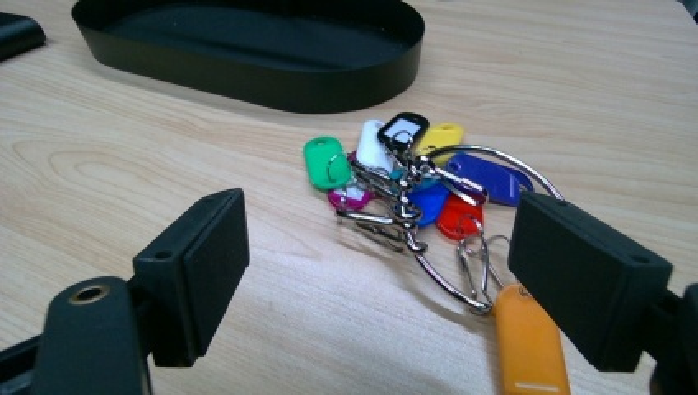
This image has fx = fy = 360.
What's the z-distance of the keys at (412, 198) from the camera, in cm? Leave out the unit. 17.1
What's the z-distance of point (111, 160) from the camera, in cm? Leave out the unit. 20.3
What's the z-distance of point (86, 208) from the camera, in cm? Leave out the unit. 17.8
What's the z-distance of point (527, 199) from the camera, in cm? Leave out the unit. 8.7
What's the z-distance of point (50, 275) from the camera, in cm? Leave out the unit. 15.1
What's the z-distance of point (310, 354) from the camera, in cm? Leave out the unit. 12.9
